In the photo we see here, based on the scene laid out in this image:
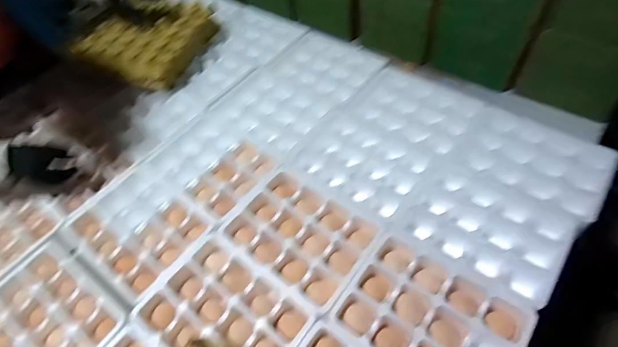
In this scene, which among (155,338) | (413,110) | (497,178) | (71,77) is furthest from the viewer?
(71,77)

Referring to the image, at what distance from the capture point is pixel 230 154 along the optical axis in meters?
0.79

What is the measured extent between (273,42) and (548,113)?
716 mm

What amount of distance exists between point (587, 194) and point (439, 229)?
0.847ft

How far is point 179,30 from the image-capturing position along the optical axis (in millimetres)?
922

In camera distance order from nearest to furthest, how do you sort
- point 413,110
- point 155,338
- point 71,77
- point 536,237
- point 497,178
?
point 155,338, point 536,237, point 497,178, point 413,110, point 71,77

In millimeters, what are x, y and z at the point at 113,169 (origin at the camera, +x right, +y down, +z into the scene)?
(-419, -8, 788)

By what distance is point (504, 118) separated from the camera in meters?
0.77

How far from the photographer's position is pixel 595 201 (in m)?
0.66

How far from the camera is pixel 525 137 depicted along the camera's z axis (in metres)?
0.74

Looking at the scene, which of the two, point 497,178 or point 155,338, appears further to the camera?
point 497,178

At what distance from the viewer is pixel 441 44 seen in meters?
0.93

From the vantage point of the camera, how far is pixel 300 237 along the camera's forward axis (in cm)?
65.4

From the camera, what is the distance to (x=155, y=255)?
0.66 m

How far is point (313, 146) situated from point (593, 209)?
0.51 metres

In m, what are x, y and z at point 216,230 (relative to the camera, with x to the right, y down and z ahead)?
(-0.168, 0.104, 0.678)

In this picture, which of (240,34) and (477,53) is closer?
(477,53)

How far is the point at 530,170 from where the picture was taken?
70.8 centimetres

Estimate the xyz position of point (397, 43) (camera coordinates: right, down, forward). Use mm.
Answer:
(229, -339, 977)

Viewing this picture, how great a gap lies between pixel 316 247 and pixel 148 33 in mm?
682

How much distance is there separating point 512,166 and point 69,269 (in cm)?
83.0

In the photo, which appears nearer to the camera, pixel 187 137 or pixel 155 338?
pixel 155 338

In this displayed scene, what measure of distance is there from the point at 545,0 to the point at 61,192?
1.04 m
